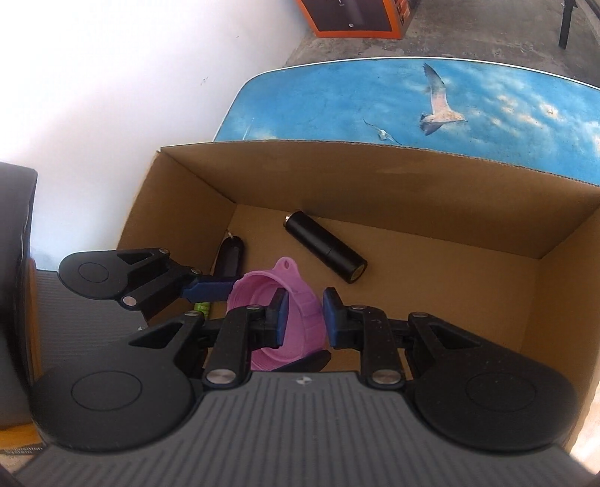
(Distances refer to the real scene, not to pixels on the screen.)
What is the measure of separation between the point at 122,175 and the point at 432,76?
32.06 inches

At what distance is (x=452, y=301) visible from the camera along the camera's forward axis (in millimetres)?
187

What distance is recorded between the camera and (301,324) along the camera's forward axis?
0.141m

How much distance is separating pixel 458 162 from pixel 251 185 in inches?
6.75

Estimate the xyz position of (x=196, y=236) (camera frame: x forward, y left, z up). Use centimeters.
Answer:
(26.7, 10.6, -0.8)

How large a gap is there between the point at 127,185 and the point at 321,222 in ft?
2.407

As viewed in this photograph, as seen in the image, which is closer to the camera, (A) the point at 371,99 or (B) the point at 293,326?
(B) the point at 293,326

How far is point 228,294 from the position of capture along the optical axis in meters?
0.179

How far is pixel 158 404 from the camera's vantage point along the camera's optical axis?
0.043 meters

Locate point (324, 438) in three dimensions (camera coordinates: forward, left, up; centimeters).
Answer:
(4.0, -0.4, -3.7)

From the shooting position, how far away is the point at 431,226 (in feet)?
0.616

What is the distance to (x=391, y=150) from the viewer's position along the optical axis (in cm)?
12.6

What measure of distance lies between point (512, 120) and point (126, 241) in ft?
1.232

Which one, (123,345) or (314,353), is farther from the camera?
(314,353)

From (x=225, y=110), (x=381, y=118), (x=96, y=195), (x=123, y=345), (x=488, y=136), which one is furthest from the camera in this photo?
(x=225, y=110)

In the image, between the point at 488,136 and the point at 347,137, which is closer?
the point at 488,136

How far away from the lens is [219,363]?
0.061 meters

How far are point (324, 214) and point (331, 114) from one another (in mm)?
129

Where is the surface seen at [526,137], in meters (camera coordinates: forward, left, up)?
(0.195, -0.214, 0.088)

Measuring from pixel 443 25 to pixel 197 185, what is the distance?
1253mm

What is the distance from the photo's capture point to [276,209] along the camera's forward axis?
279mm

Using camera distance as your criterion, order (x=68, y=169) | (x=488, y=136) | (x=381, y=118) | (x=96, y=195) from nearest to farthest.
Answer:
(x=488, y=136) → (x=381, y=118) → (x=68, y=169) → (x=96, y=195)

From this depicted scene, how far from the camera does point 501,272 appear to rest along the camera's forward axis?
0.176 meters
